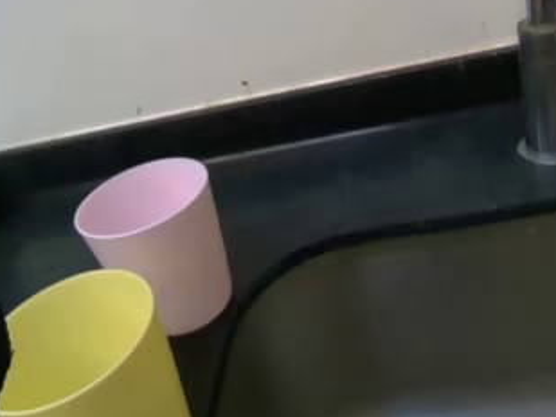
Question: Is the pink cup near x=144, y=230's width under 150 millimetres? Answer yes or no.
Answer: yes

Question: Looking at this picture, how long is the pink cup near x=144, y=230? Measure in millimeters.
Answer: approximately 99 millimetres

